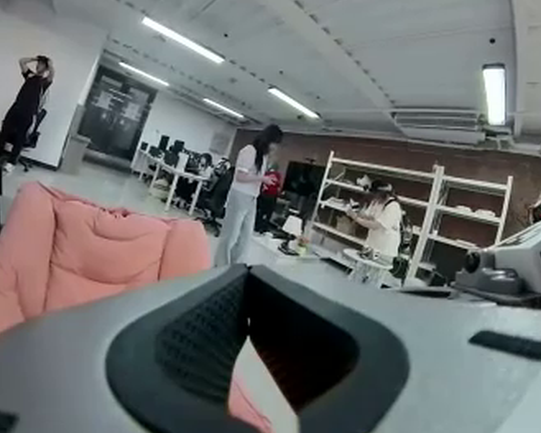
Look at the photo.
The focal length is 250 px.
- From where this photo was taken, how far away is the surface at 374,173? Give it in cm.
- 439 cm.
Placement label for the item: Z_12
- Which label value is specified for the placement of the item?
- The specified placement label is Z_12.
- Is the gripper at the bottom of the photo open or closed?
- The gripper appears to be closed or nearly so, as its two dark fingers meet at their tips.
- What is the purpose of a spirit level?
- A spirit level is used to check whether a surface is perfectly horizontal or vertical.
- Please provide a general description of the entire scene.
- The photo shows a tilted view of an indoor workspace with several people, desks, white shelving units and long ceiling lights. A pink padded chair stands at the left, and a dark gripper extends over a grey surface in the foreground. A person with long dark hair stands near the centre, while another stands near the shelves.
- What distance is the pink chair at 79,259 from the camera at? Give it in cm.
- 65 cm.
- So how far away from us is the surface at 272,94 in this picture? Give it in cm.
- 453 cm.
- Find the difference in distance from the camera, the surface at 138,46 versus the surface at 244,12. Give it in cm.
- 155 cm.
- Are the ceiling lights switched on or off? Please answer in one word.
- On
